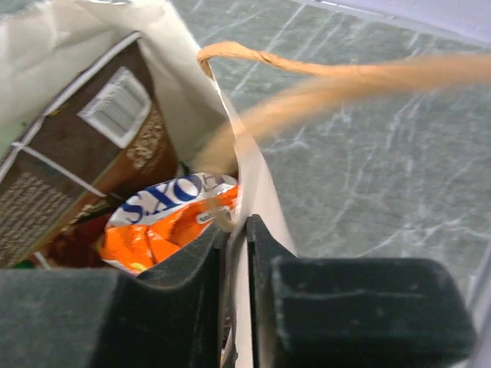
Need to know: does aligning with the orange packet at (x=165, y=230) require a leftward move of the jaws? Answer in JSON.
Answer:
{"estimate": true}
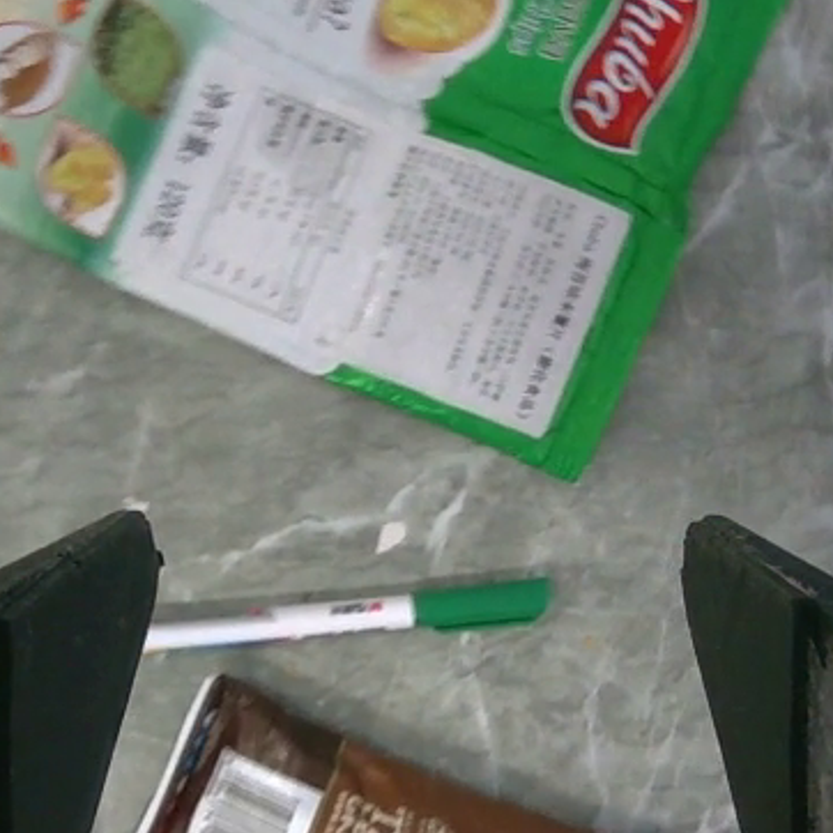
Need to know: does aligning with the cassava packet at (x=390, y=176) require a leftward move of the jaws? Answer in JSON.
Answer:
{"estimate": true}
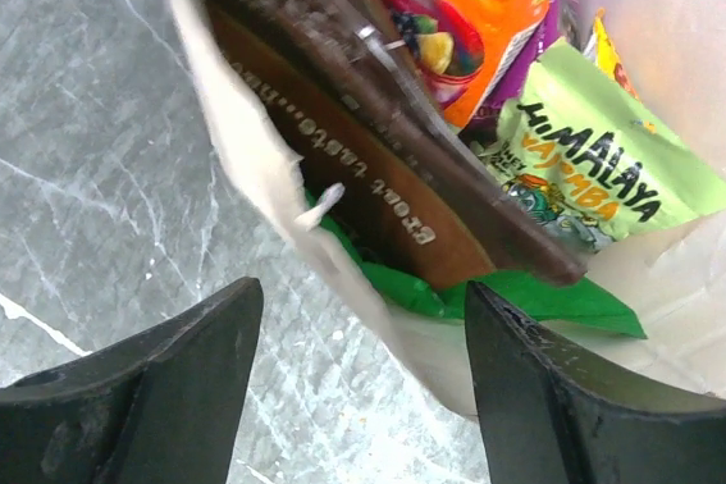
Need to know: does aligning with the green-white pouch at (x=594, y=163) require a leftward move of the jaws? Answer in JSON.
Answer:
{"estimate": false}
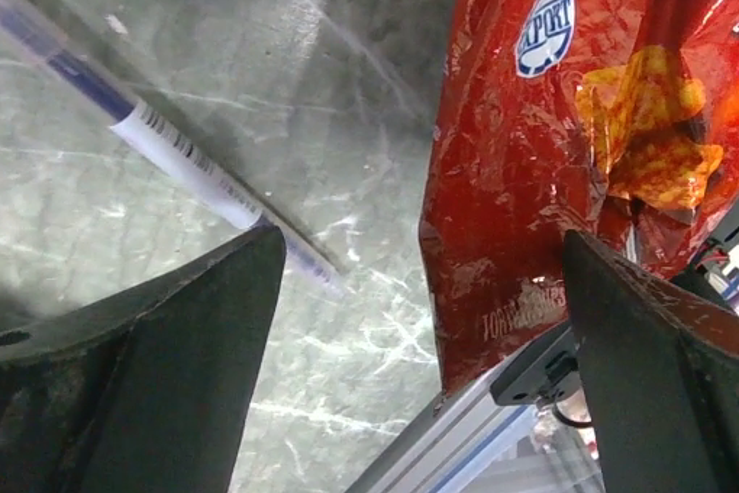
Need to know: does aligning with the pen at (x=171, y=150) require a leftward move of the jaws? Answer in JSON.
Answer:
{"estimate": true}
